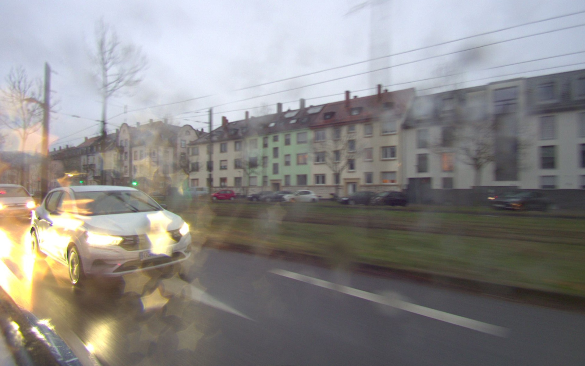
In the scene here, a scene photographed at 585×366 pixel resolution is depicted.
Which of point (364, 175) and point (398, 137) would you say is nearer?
point (398, 137)

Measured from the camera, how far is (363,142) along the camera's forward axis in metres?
40.0

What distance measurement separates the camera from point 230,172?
2157 inches

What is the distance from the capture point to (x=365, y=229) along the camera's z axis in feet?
29.1

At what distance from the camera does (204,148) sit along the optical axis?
5931cm

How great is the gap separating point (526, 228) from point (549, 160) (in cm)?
2658

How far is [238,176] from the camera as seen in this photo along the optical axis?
176 feet

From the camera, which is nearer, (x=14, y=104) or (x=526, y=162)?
(x=14, y=104)

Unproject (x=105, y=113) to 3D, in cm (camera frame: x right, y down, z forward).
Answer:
(-840, -307, 1403)

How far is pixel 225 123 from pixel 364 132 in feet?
105

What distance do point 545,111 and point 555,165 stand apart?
5.10 metres

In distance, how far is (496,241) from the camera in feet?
22.6

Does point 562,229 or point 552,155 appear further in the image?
point 552,155

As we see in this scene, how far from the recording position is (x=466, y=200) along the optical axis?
108 feet

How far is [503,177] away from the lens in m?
31.3

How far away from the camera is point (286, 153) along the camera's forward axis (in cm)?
4740

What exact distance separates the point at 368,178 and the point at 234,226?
3282cm

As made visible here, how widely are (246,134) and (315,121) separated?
13334 mm

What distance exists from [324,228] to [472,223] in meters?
5.99

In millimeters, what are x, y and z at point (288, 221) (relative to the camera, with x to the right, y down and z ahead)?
(40, 1448, 11408)

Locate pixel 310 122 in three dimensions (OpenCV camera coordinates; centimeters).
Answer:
(337, -880, 4613)

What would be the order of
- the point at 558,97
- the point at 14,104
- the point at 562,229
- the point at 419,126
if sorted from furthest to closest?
the point at 419,126, the point at 558,97, the point at 14,104, the point at 562,229

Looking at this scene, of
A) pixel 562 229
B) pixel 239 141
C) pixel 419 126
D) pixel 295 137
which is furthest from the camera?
pixel 239 141
